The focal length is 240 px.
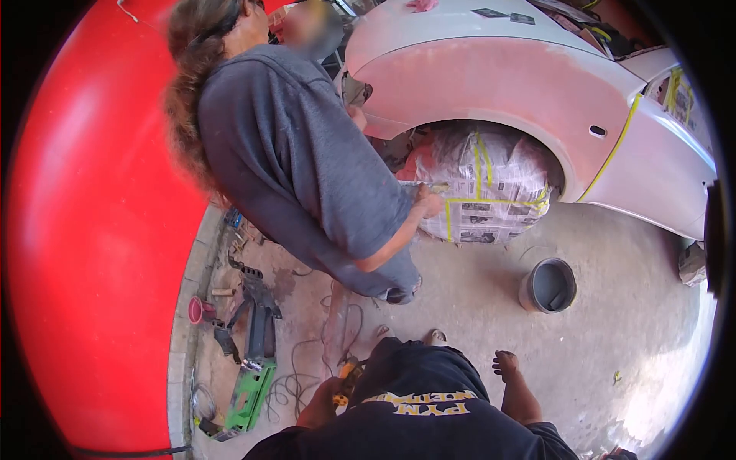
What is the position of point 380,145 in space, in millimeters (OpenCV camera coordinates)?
(146, -866, 2038)

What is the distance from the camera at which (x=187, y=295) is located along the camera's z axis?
1724mm

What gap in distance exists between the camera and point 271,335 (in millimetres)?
1617

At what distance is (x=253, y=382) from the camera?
4.375ft

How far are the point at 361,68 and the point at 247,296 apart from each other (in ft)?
5.467

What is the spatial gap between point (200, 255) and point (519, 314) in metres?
2.781

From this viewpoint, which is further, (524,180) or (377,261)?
(524,180)

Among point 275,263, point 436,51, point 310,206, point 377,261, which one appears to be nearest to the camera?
point 310,206

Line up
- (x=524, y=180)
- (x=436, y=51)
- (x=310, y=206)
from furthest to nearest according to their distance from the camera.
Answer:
(x=524, y=180)
(x=436, y=51)
(x=310, y=206)

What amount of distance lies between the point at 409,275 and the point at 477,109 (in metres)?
0.545

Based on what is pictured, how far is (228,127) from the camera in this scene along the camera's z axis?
0.657 ft

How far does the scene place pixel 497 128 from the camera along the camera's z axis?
790mm

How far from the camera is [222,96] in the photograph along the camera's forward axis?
7.17 inches

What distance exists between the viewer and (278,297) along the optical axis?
175.3cm

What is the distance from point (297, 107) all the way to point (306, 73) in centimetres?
3.8

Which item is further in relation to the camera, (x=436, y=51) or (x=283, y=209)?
(x=436, y=51)

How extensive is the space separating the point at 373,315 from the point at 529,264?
1109 mm

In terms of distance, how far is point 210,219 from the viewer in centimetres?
190.6

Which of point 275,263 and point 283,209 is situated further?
point 275,263

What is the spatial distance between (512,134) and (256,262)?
2.069m

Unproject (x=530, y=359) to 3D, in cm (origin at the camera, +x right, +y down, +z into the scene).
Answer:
(104.0, 75.6, 105.8)

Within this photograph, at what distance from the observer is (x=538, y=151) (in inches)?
29.26

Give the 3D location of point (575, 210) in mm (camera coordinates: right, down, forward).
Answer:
(1516, -211, 1166)
